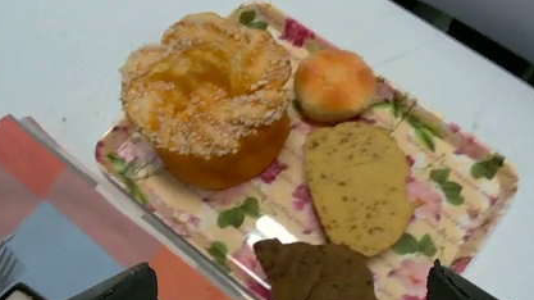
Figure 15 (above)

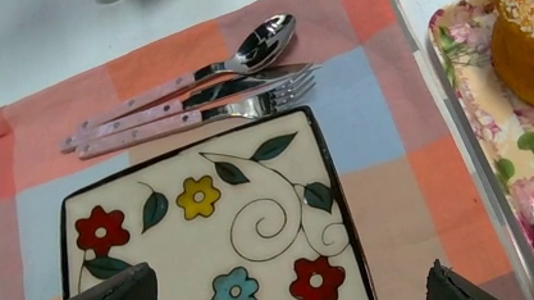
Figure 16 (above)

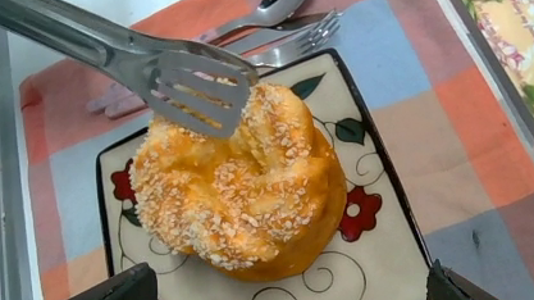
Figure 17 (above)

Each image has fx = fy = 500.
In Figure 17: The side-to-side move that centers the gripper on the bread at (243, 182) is 3 centimeters to the left.
